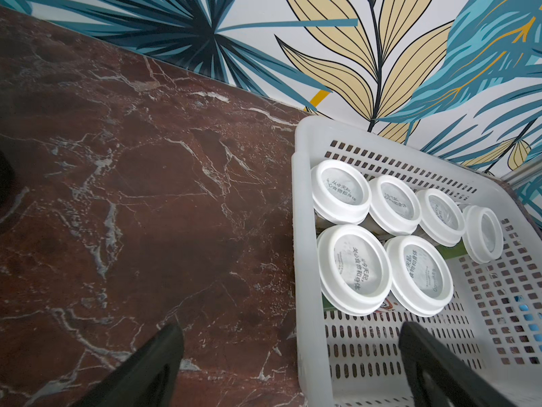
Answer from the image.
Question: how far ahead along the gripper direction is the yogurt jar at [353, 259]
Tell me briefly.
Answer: 9.8cm from the fingertips.

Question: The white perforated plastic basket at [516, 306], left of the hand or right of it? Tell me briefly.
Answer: right

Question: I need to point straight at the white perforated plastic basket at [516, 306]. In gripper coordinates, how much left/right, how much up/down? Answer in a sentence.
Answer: It's 29.1cm right and 15.6cm down in the gripper's frame.

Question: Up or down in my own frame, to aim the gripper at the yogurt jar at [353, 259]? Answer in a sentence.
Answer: In the gripper's frame, the vertical direction toward the yogurt jar at [353, 259] is down.

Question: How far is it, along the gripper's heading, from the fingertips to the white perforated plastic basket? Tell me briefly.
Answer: 14.3cm in the pointing direction.

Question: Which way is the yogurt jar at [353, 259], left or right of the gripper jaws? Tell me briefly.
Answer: Right!

